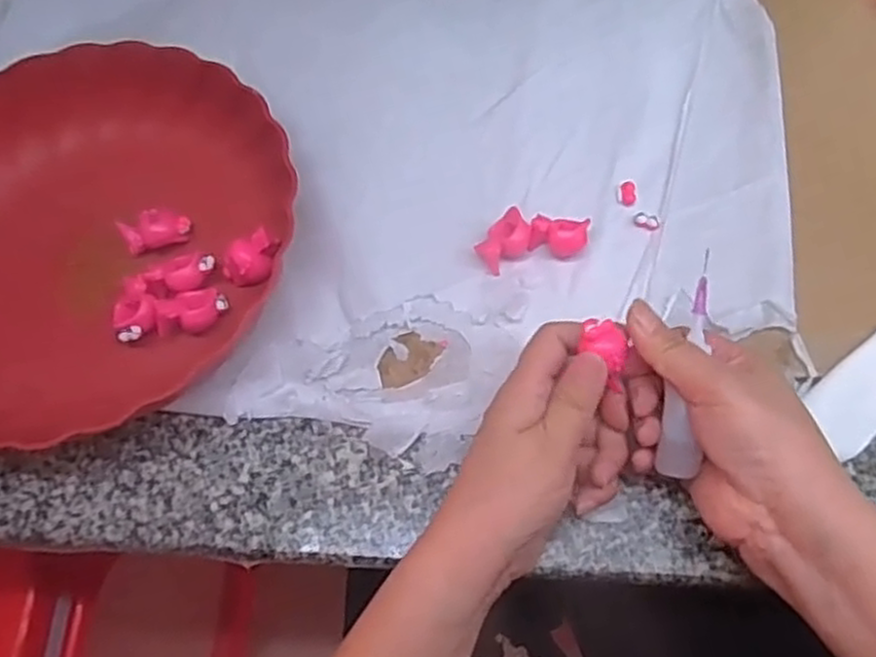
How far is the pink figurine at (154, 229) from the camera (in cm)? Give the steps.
Opposite edges: (122, 237), (190, 219)
True size ≈ 4.0 cm
Size in the image = √((190 − 122)² + (237 − 219)²) = 70 px
Focal length ≈ 740 px
Distance = focal length × true size ÷ size in the image = 740 × 4.0 ÷ 70 = 42.3 cm
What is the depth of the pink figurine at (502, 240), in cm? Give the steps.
Opposite edges: (480, 259), (528, 222)
True size ≈ 3.4 cm
Size in the image = √((528 − 480)² + (259 − 222)²) = 61 px
Distance = focal length × true size ÷ size in the image = 740 × 3.4 ÷ 61 = 41.2 cm
